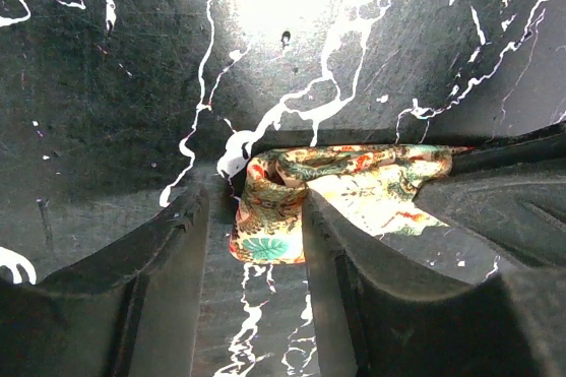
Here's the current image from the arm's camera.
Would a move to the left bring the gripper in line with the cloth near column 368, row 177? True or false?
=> False
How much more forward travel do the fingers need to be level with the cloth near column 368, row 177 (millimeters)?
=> 11
